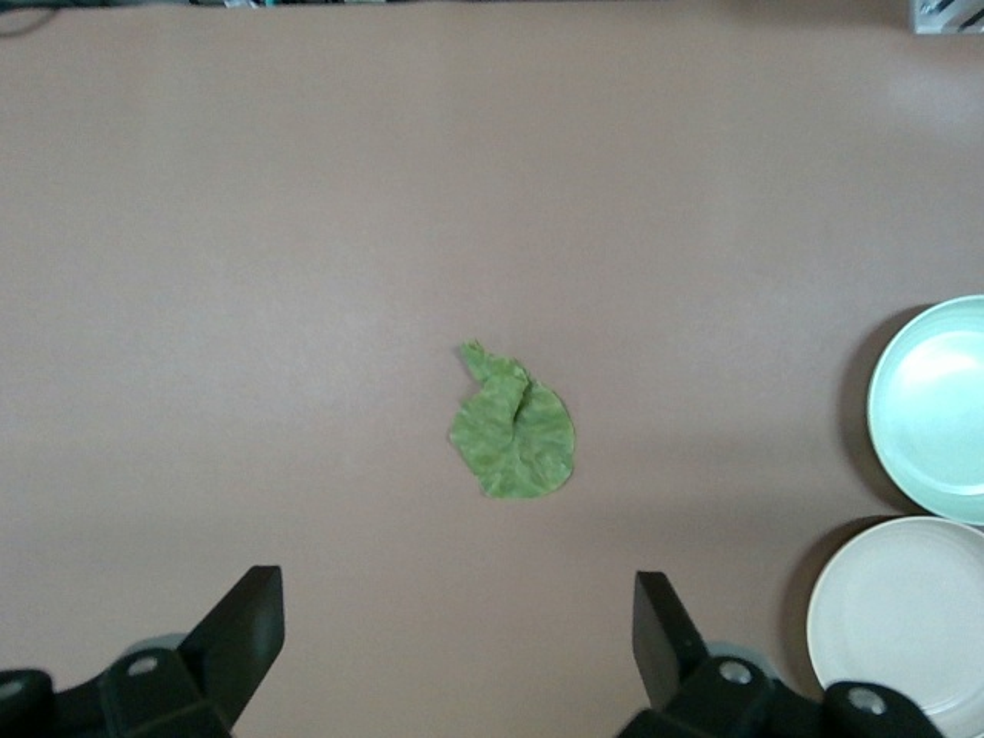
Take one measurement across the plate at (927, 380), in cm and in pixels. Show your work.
Actual size ≈ 17.0 cm
Edges: (925, 311), (925, 508)
Size in pixels = 508 − 311 = 197 px
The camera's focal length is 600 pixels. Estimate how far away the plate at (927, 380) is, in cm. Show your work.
Depth = focal length × actual size / size in pixels = 600 × 17.0 / 197 = 51.8 cm
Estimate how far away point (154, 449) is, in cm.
54.8
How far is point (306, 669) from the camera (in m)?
0.541
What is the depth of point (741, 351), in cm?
54.0
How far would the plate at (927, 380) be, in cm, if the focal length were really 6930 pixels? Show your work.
Depth = focal length × actual size / size in pixels = 6930 × 17.0 / 197 = 598.0 cm
